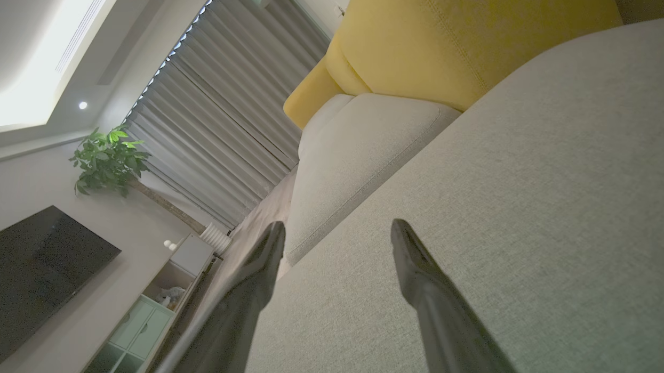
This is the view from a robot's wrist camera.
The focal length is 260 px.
1. How far off is point x=178, y=319 from whoever took this picture?
[A] 5.4ft [B] 12.9ft [C] 3.4ft [D] 8.3ft
D
2. How do point x=485, y=73 and point x=83, y=97 compare, which is closer to the camera?
[A] point x=83, y=97 [B] point x=485, y=73
B
3. How much distance separates the camera from point x=194, y=173?
[A] 12.3ft [B] 54.6ft [C] 5.8ft [D] 25.9ft
A
4. Quick one: depth of point x=452, y=35?
[A] 0.9ft [B] 3.0ft [C] 1.6ft
C
5. distance from camera to point x=65, y=218?
[A] 3.9ft [B] 14.6ft [C] 7.5ft [D] 2.0ft
C
6. How far is point x=485, y=73 away from point x=83, y=97?
[A] 13.2ft [B] 20.5ft
A
7. How far are point x=178, y=319 and point x=502, y=65 from each other?
[A] 19.8ft [B] 10.4ft
B
